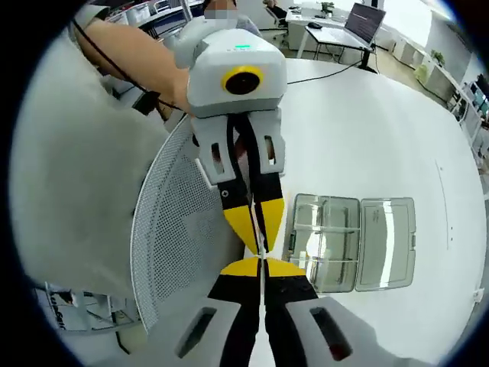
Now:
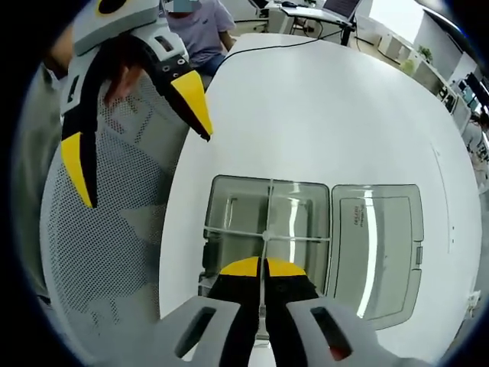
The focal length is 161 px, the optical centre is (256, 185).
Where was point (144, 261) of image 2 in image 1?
[227, 255]
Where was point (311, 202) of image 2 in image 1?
[347, 209]
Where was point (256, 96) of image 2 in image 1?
[305, 130]
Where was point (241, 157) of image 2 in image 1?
[302, 179]
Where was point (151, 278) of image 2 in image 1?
hidden
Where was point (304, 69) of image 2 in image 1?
[336, 102]
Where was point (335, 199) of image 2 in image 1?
[362, 207]
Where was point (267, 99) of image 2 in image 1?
[314, 133]
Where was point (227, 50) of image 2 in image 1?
hidden
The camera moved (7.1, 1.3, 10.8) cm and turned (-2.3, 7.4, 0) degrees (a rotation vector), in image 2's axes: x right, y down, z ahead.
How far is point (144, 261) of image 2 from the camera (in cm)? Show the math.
Match in image 1: (227, 255)
Lens distortion: too large to triangulate
Depth by eye ≈ 17.7 cm
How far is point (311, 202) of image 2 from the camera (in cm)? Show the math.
Match in image 1: (347, 209)
Lens distortion: too large to triangulate
Depth by eye ≈ 18.7 cm
